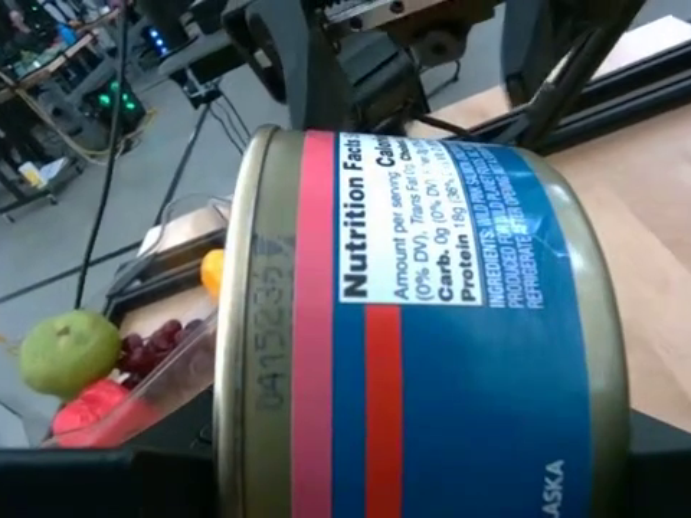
Input: Estimate, in the real 3D scene, the distance from the point at (x=606, y=146) to the point at (x=386, y=491). Measure in inches. Just the number.
Output: 18.6
Input: In terms of distance from the camera, does the point at (x=386, y=491) exceed the point at (x=606, y=146)?
Output: No.
Input: Give me the range from the camera to the point at (x=330, y=112). Measure in inches. Just the number.
Output: 7.6
Input: I want to know how far the point at (x=23, y=239) is from the point at (x=330, y=112). Measure in inches. Just the number.
Output: 157.9
Input: Find out if the point at (x=3, y=78) is farther than 330 in from the camera
Output: No.
Input: Determine the distance from the point at (x=38, y=74) to the point at (x=3, y=78). Measure in inches. Just the number.
Output: 10.2
Input: what depth is the point at (x=38, y=74) at
Measure in inches. Just the number.
Output: 144.6
Input: At what distance from the camera does the point at (x=23, y=239) appear (inches)? Just the number.
Output: 133.7
